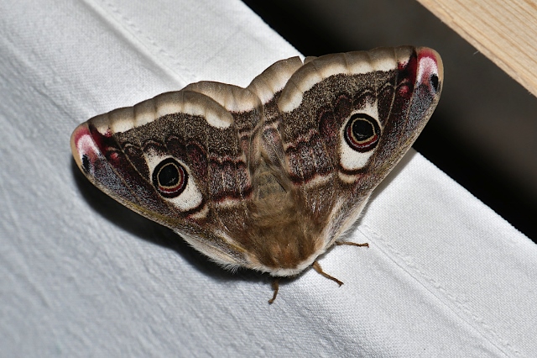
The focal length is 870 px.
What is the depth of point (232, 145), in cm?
14.2
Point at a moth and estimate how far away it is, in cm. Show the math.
Pixel: (267, 155)
Opposite edges: (106, 192), (433, 109)
Size in the image = √((433 - 106)² + (192 - 109)²) = 337 px
Physical size ≈ 5.5 cm
Distance from the camera = focal length · physical size / size in the image = 870 · 5.5 / 337 = 14.2 cm
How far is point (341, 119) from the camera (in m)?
0.140
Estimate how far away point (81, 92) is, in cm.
15.5
